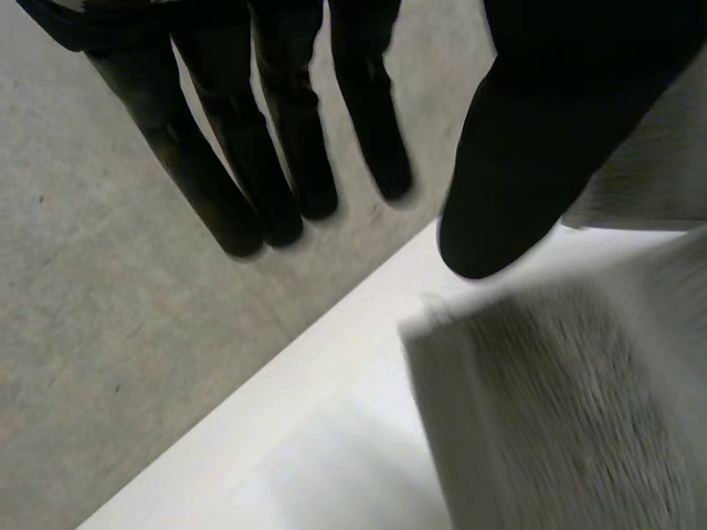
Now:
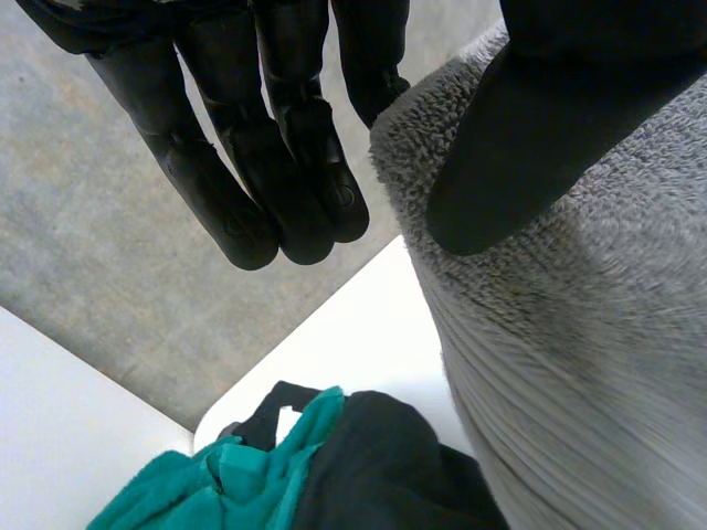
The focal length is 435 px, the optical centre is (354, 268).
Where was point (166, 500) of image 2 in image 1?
out of view
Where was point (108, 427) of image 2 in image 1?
out of view
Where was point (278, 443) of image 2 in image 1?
out of view
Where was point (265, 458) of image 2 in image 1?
out of view
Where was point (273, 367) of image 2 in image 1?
out of view
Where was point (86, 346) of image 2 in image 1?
out of view
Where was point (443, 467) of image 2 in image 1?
out of view
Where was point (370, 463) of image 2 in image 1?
out of view
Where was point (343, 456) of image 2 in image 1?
out of view
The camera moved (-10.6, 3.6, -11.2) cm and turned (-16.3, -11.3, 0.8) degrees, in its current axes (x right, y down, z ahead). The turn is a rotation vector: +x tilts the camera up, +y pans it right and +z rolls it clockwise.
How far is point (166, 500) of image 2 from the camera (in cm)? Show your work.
Match in image 1: out of view, so can't triangulate
Depth ≈ 39.1 cm
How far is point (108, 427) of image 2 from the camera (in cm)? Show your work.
Match in image 1: out of view, so can't triangulate
Depth ≈ 59.0 cm
